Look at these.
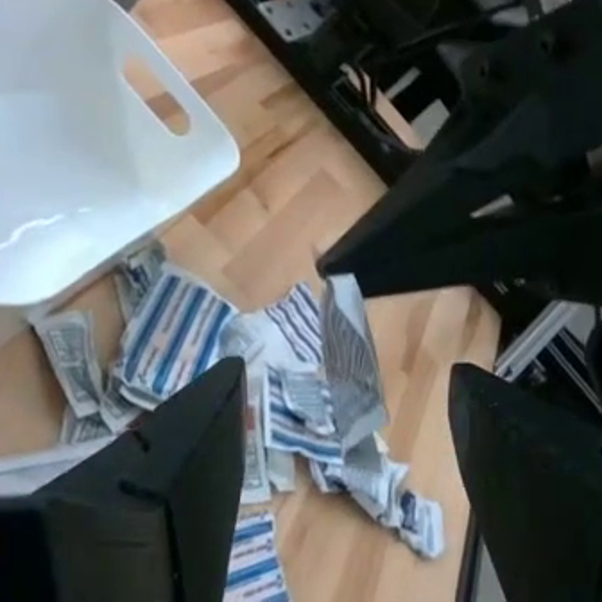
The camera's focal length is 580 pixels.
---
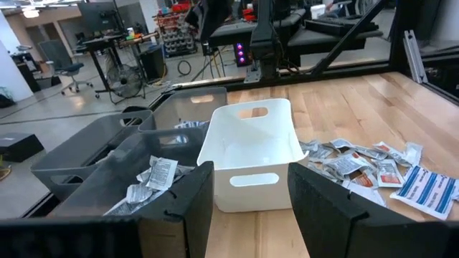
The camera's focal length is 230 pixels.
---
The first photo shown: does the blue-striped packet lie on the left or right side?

Left

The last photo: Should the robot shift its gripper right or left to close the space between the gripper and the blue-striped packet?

Right

